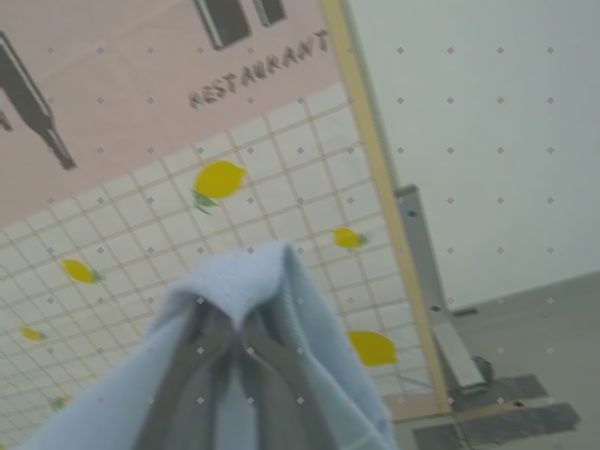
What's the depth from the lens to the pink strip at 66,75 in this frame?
46.9 cm
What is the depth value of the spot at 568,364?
76.9 cm
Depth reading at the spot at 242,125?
51.0 cm
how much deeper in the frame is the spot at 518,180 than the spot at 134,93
27.1 cm
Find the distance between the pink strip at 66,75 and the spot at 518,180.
72.0 cm
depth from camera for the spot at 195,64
47.5 cm
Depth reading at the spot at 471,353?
84.4 cm
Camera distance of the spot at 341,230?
57.9 cm
